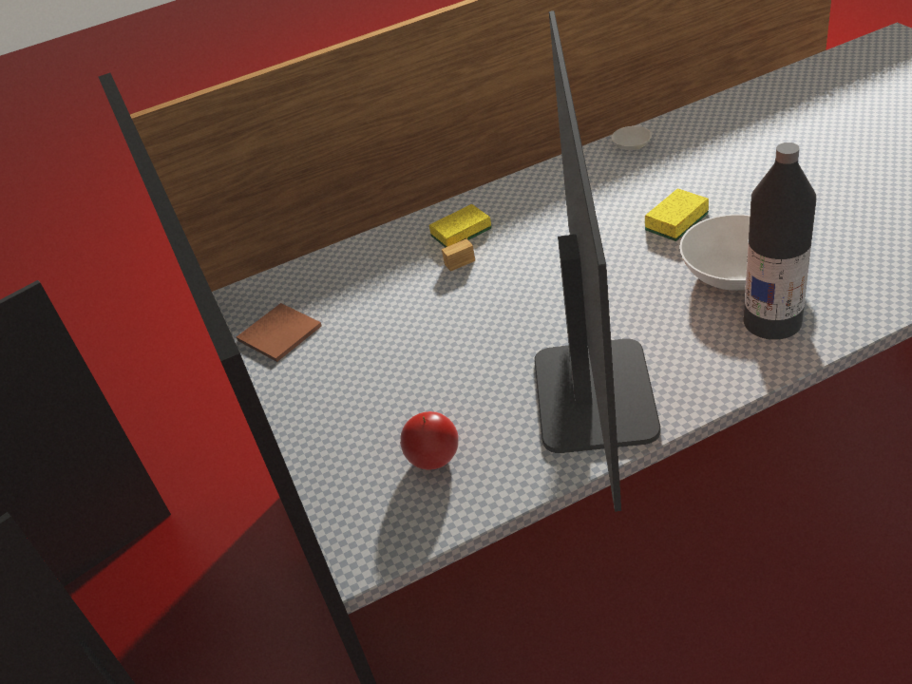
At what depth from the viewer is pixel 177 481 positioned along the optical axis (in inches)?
102.17

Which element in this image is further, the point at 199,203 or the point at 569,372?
the point at 199,203

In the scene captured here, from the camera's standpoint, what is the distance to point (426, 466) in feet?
4.360

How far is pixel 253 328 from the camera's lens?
1660 millimetres

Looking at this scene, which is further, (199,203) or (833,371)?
(199,203)

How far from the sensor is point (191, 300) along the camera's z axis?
126.84 inches

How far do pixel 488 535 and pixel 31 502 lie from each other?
1404 mm

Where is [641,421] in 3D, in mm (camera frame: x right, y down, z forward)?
(267, 114, 1355)

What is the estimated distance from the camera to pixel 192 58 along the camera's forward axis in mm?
4803

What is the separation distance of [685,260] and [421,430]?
0.543 metres

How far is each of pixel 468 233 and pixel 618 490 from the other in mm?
779

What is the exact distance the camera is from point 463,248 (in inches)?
66.79

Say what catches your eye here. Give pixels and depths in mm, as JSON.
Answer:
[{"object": "sponge", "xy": [460, 226], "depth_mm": 1764}, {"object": "tile", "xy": [278, 332], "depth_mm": 1640}]

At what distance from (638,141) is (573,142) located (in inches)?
35.90

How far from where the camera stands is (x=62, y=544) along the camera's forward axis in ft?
7.602

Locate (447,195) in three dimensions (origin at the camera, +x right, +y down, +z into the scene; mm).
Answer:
(-19, -337, 2161)

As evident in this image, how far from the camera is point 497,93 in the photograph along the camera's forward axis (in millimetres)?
2067
